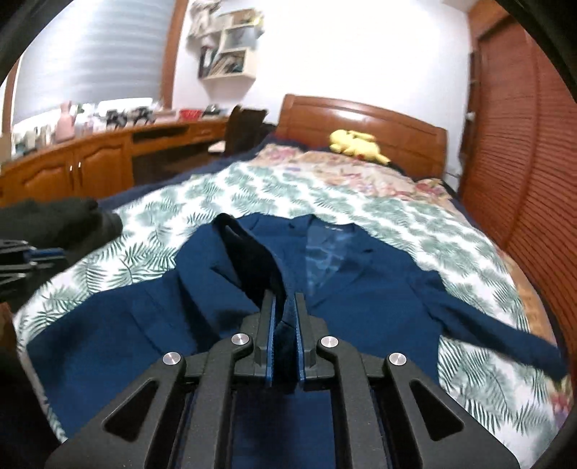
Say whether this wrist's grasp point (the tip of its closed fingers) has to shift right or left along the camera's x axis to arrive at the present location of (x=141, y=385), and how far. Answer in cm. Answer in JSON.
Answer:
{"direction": "left", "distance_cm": 4.4}

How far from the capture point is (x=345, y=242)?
0.51 m

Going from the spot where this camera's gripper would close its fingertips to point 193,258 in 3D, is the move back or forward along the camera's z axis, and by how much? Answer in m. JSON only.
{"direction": "forward", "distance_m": 0.127}

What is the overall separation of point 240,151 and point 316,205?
2.990 ft

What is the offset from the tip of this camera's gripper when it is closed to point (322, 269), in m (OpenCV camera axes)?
(0.079, 0.022, 0.301)

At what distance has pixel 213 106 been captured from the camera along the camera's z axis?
1929 mm

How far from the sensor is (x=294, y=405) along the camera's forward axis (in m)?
0.19

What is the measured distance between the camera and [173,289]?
308 millimetres

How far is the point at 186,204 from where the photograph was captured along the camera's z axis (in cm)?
60.8

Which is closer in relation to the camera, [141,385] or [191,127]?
[141,385]

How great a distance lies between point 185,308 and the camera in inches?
11.00

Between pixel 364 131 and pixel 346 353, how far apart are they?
1.86 m

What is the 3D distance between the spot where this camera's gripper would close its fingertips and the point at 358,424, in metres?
0.09

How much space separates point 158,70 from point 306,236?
1993 millimetres

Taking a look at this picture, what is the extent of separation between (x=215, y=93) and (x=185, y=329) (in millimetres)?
2452

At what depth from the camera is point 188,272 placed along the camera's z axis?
0.24 meters

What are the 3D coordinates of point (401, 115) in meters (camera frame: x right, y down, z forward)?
(0.995, -1.033, 1.435)

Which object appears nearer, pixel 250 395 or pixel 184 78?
pixel 250 395

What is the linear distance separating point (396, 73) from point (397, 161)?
2.698 ft

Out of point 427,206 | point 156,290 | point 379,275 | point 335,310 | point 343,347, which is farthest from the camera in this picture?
point 427,206

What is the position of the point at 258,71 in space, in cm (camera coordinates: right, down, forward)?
(-22.6, -162.7, 169.8)

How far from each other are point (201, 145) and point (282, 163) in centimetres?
82.3

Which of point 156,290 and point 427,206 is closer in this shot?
point 156,290

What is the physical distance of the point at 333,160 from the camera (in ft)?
4.69

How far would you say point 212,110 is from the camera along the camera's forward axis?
1.92 metres

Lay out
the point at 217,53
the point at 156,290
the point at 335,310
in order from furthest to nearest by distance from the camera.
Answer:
the point at 217,53 > the point at 335,310 > the point at 156,290

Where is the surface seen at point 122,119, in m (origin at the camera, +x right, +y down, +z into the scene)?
(-0.995, -0.749, 0.969)
